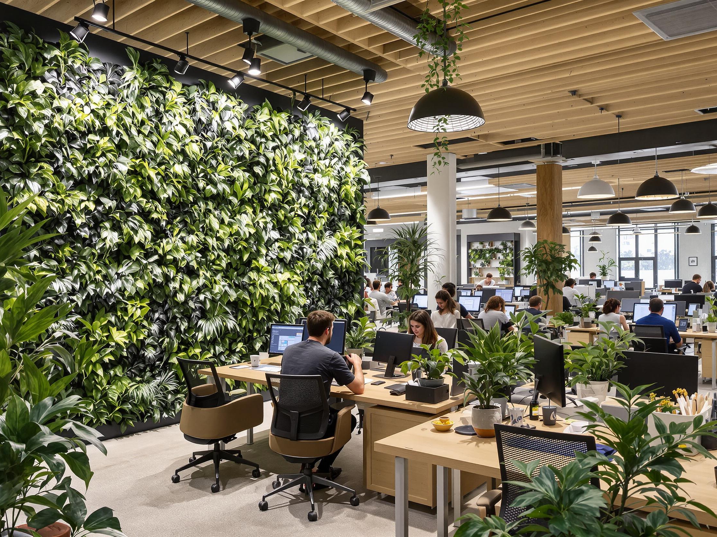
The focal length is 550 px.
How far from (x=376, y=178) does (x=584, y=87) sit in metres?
6.22

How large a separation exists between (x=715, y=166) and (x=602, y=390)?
6650mm

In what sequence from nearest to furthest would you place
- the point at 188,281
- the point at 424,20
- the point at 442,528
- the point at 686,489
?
the point at 686,489, the point at 442,528, the point at 424,20, the point at 188,281

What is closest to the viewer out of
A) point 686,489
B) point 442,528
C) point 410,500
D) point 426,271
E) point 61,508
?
point 61,508

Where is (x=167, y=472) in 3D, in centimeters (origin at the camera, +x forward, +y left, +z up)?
(465, 161, -173)

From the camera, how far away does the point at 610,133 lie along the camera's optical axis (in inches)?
370

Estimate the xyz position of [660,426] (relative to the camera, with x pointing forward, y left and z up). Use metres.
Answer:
(1.76, -0.96, -0.51)

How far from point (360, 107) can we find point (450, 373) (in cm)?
516

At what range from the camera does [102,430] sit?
5379mm

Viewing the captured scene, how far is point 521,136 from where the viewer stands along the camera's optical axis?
917cm

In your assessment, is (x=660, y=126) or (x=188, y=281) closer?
(x=188, y=281)

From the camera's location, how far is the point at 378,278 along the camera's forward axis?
76.8 feet

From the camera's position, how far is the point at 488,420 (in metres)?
3.08

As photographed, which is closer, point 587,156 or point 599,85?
point 599,85

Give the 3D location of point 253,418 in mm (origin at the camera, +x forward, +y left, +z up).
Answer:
(4659, 891, -1273)

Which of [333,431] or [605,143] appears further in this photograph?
[605,143]

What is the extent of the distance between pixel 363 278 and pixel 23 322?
19.8 ft

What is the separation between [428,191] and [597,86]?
3177 mm

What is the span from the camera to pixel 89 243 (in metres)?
5.21

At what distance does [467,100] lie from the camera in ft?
12.3

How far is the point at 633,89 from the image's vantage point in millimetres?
6936

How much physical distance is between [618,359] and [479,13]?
333 cm

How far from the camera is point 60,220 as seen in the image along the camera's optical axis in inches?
196
